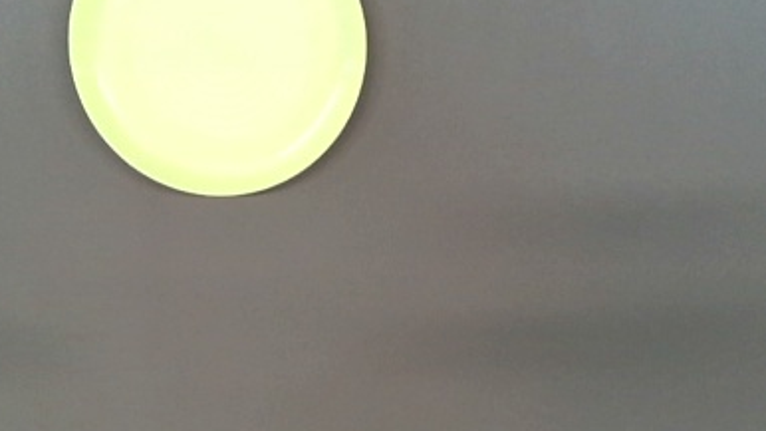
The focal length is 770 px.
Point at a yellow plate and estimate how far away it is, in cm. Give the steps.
Position in the image: (219, 40)
Edges: (68, 42), (366, 42)
Span in the image = 366 - 68 = 298 px
Real span ≈ 18.7 cm
Depth = focal length × real span / span in the image = 770 × 18.7 / 298 = 48.3 cm
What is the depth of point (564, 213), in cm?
51.5
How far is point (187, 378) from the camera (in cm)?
54.5
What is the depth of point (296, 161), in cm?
50.3
